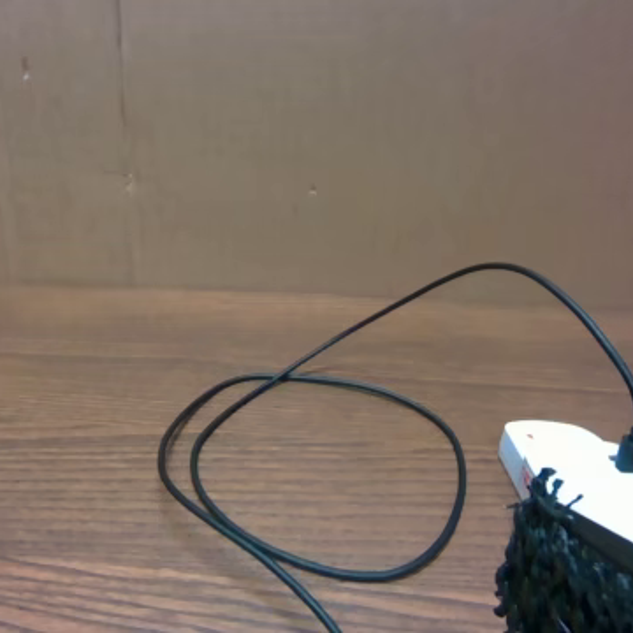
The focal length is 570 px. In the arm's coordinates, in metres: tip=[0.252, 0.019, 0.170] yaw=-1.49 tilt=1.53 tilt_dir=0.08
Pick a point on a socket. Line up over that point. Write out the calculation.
Socket: pixel (596, 484)
Spot straight below the gripper: below the image
Error right in the image ≈ 0.182 m
Error up in the image ≈ 0.150 m
Image right, in the arm's axes = (cos(yaw), sin(yaw)) = (cos(-1.49), sin(-1.49)) = (0.081, -0.997)
Image up, in the arm's axes = (-sin(yaw), cos(yaw)) = (0.997, 0.081)
Move = error right × image right + error up × image up = 0.182 × (0.081, -0.997) + 0.150 × (0.997, 0.081) = (0.164, -0.169) m
New position = tip + move = (0.252, 0.019) + (0.164, -0.169) = (0.416, -0.150) m
Length of the move = √(0.164² + (-0.169)²) = 0.235 m
Lined up before the move (within 0.02 m)? 0.235 ≥ 0.02, so no
